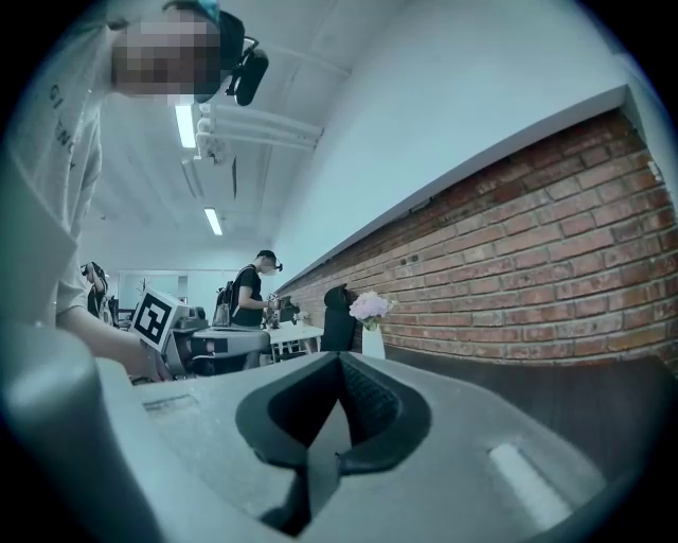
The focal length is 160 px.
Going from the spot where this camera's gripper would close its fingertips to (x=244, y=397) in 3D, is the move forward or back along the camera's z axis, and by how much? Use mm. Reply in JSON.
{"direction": "back", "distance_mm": 61}

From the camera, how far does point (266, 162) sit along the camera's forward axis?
211.7 cm

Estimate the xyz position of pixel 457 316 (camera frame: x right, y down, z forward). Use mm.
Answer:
(468, 185, 554)

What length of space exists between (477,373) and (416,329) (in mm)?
363

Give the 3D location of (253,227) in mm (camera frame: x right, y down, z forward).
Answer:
(-2506, -1243, 4128)

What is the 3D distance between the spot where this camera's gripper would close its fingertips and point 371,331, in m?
0.445

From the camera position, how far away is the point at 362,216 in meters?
0.885

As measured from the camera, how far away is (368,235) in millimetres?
1066

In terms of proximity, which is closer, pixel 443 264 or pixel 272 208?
pixel 443 264

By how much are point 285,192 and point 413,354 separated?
130.68 inches

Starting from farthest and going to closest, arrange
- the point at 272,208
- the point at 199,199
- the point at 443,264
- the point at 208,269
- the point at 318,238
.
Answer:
the point at 208,269 > the point at 272,208 > the point at 199,199 > the point at 318,238 > the point at 443,264

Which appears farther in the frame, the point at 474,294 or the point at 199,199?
the point at 199,199

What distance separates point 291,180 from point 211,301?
3746 millimetres

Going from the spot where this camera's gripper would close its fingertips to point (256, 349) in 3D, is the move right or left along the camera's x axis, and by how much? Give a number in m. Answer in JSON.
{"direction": "left", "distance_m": 0.115}

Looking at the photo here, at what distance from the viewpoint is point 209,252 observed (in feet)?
12.494

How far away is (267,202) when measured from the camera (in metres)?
3.116

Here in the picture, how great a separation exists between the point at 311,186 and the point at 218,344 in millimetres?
1837

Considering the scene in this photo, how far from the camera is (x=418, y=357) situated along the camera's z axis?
61.1 cm

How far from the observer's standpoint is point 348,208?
1023 mm

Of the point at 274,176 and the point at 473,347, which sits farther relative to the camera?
the point at 274,176

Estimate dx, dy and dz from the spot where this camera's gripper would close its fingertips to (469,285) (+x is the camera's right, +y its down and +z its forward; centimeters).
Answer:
(50.0, 0.3, 41.2)

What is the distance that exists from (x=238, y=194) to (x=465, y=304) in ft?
12.445

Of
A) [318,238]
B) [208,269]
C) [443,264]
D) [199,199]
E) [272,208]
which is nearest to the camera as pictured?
[443,264]

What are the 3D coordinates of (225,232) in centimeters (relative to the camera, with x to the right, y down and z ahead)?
(-338.2, -111.3, 396.8)

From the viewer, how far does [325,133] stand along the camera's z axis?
140.4 cm

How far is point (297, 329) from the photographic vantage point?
1.641 meters

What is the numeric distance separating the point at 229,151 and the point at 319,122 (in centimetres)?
139.0
